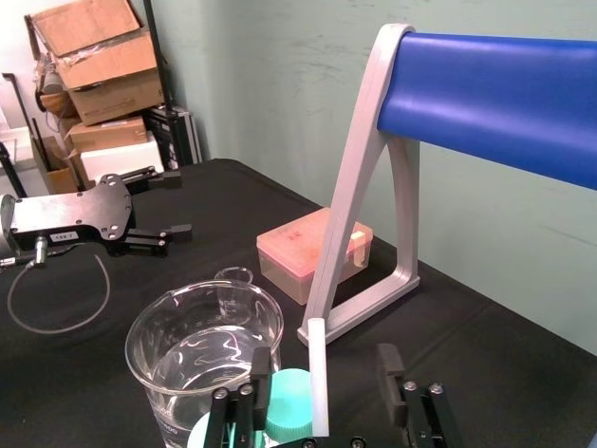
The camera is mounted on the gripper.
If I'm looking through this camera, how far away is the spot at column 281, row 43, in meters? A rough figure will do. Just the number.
1.00
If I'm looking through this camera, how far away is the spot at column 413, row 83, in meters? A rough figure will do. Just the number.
0.26
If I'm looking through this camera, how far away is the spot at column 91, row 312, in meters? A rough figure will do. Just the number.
0.41
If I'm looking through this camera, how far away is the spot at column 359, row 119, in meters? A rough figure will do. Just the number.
0.29
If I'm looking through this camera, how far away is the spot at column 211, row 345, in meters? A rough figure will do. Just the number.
0.27
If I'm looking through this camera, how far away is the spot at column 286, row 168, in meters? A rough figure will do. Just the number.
1.19
